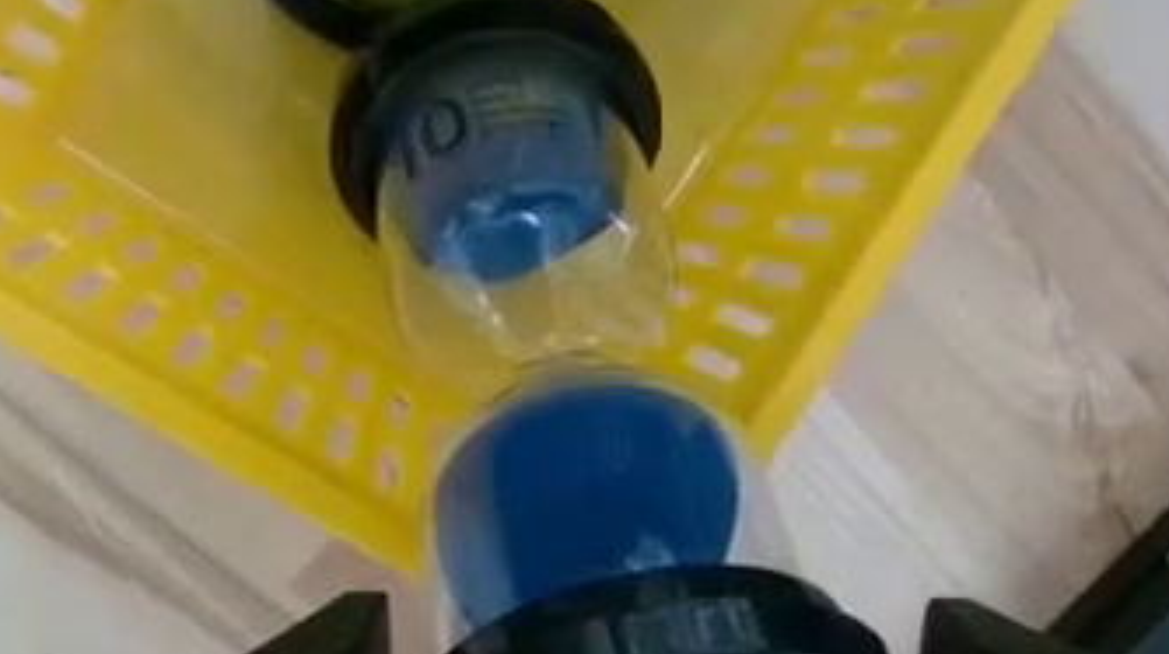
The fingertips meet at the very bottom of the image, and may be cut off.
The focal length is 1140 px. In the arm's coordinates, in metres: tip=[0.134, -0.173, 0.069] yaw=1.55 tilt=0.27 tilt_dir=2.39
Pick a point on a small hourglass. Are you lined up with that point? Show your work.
Small hourglass: at (544, 340)
Going straight down, the gripper lands at: (661, 643)
Error right in the image: about -0.008 m
Error up in the image: about 0.028 m
Image right, in the arm's axes = (cos(yaw), sin(yaw)) = (cos(1.55), sin(1.55)) = (0.021, 1.000)
Image up, in the arm's axes = (-sin(yaw), cos(yaw)) = (-1.000, 0.021)
Move = error right * image right + error up * image up = -0.008 * (0.021, 1.000) + 0.028 * (-1.000, 0.021) = (-0.028, -0.007) m
Goal = tip + move = (0.134, -0.173) + (-0.028, -0.007) = (0.106, -0.180) m
Distance to move = sqrt((-0.028)^2 + (-0.007)^2) = 0.029 m
Lined up (within 0.02 m)? 0.029 >= 0.02, so no
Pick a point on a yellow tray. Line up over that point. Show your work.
Yellow tray: at (26, 201)
Going straight down, the gripper lands at: (661, 643)
Error right in the image: about -0.068 m
Error up in the image: about 0.044 m
Image right, in the arm's axes = (cos(yaw), sin(yaw)) = (cos(1.55), sin(1.55)) = (0.021, 1.000)
Image up, in the arm's axes = (-sin(yaw), cos(yaw)) = (-1.000, 0.021)
Move = error right * image right + error up * image up = -0.068 * (0.021, 1.000) + 0.044 * (-1.000, 0.021) = (-0.045, -0.067) m
Goal = tip + move = (0.134, -0.173) + (-0.045, -0.067) = (0.089, -0.240) m
Distance to move = sqrt((-0.045)^2 + (-0.067)^2) = 0.081 m
Lined up to begin with (within 0.02 m)? 0.081 >= 0.02, so no
